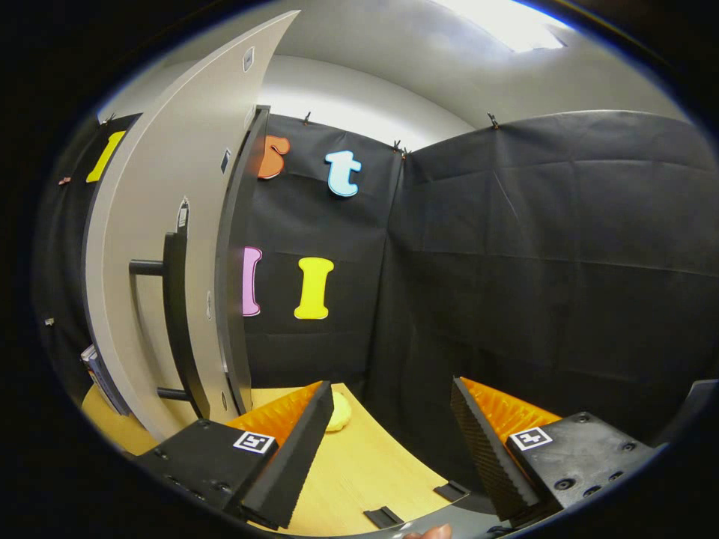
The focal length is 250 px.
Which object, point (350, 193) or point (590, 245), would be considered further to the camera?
point (350, 193)

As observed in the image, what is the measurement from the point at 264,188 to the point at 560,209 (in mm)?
954

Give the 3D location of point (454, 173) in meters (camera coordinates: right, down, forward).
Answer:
(0.336, -0.406, 0.768)

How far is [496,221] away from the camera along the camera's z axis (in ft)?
2.003

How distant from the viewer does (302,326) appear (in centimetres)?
93.2

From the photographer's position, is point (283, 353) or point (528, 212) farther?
point (283, 353)

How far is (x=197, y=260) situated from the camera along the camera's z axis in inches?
9.54

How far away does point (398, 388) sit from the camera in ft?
2.933

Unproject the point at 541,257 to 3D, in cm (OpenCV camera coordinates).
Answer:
(45.9, -4.0, 48.6)

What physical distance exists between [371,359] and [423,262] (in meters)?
0.591

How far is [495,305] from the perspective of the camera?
0.592 metres

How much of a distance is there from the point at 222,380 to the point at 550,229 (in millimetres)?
798

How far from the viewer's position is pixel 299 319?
3.033 ft

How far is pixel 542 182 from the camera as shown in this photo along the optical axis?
0.476 metres

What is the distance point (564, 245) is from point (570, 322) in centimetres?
21.9

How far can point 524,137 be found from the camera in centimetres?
50.7

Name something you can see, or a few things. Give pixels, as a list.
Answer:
- grey door [157, 224]

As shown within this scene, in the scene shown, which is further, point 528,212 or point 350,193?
point 350,193
